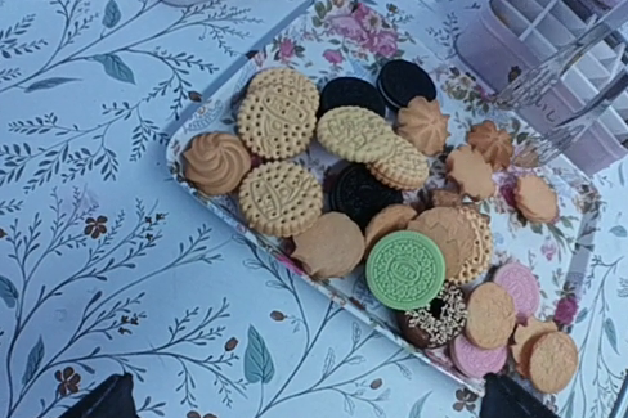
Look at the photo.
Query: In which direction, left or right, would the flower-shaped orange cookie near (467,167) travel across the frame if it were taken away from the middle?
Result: Right.
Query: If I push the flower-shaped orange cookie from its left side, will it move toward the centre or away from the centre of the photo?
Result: Away from the centre.
